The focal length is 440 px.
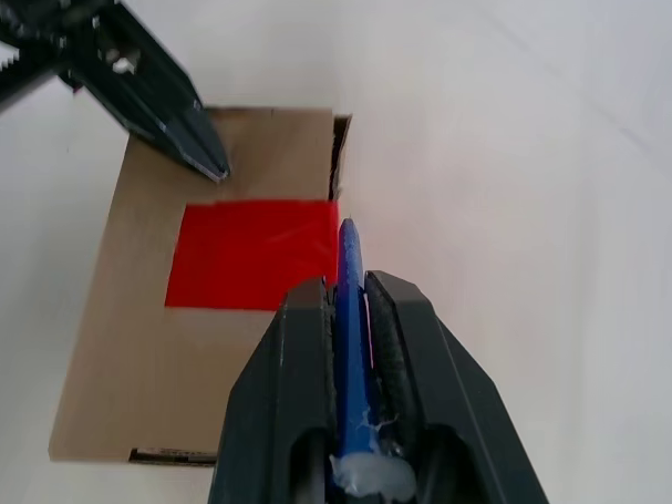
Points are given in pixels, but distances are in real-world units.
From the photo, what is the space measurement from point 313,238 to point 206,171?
0.048 m

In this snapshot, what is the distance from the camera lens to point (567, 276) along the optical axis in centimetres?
21.3

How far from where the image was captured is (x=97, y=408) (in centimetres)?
13.4

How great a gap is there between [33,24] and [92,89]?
24 mm

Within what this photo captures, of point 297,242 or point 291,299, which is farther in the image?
point 297,242

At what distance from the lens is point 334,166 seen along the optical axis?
0.173 meters

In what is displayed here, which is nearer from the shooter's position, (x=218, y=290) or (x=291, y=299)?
(x=291, y=299)

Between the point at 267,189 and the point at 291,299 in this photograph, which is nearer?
the point at 291,299

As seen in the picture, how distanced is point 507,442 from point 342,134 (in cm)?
14.4

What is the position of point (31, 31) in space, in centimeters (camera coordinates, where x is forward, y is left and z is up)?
(14.0, 10.0, 7.3)

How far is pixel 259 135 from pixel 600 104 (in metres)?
0.203

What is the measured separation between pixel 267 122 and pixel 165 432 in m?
0.119

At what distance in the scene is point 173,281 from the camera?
0.496 feet

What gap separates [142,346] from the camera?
0.142 m

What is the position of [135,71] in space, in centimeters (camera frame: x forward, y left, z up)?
(15.5, 7.2, 6.5)

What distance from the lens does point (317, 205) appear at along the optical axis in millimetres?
161

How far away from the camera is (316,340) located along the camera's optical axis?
68mm

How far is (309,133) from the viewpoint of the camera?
0.174 m

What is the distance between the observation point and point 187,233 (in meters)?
0.158

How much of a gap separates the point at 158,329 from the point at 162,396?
0.071ft

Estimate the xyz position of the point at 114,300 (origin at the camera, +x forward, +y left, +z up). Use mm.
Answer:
(149, 77, -17)
